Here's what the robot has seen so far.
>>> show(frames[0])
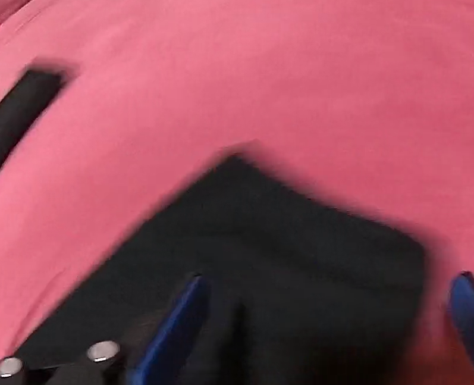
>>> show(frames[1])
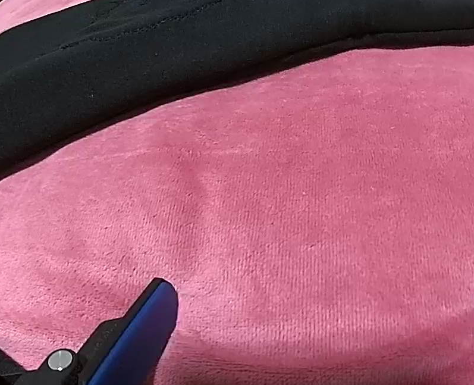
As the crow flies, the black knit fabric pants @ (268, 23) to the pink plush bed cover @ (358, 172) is 10 centimeters.
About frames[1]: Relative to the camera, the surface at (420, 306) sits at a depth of 9 centimeters.
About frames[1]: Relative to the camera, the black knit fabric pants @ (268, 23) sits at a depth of 18 centimeters.
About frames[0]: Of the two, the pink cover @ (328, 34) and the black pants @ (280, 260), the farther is the pink cover.
